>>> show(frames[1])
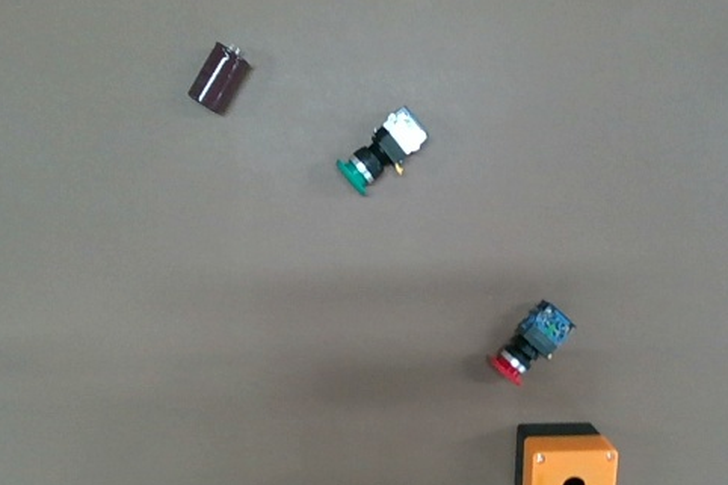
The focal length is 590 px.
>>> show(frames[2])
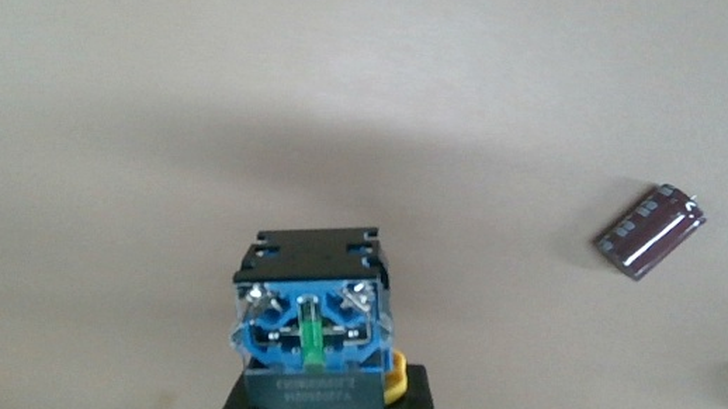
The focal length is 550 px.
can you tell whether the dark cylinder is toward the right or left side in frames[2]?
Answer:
right
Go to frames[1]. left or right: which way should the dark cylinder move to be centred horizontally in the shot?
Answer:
right
